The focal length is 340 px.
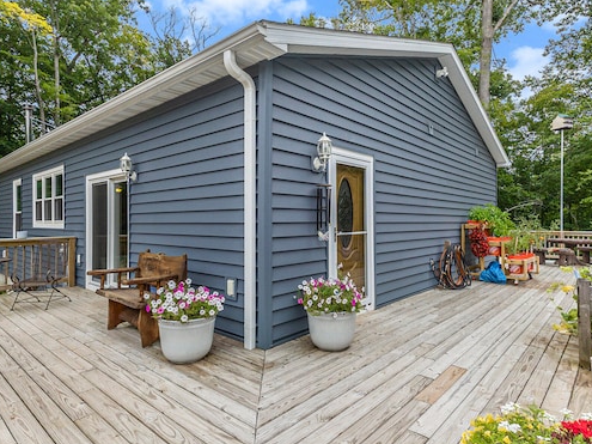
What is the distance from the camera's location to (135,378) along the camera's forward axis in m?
2.58

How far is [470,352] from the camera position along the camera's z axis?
2968 millimetres

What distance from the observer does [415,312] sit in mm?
4250

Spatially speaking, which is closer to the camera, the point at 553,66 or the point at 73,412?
the point at 73,412

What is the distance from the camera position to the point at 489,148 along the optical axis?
850 centimetres

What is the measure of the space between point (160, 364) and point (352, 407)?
5.35 feet

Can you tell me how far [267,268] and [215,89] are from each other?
6.38 ft

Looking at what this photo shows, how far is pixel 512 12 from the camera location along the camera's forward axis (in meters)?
12.1

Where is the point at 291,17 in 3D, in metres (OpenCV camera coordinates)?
(-0.17, -8.43, 14.00)

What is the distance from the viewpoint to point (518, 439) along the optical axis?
1.10 m

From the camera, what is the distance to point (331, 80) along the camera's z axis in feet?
12.4

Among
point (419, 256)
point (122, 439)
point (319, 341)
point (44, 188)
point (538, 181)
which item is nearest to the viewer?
point (122, 439)

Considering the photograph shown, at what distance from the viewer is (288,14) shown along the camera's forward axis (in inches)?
552

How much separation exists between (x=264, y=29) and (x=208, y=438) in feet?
9.24

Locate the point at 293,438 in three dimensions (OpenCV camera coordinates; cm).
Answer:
(-1, 118, 183)

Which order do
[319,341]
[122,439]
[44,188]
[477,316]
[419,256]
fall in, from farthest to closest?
[44,188], [419,256], [477,316], [319,341], [122,439]

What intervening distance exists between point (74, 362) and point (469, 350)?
345cm

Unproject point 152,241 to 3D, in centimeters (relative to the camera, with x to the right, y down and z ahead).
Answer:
(-189, 26, 456)

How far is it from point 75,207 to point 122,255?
1.82 metres

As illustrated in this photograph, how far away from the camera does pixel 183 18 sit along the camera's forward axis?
1290cm

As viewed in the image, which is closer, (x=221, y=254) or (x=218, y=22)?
(x=221, y=254)

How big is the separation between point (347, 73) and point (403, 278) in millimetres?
2972

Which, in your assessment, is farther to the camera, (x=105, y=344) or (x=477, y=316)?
(x=477, y=316)
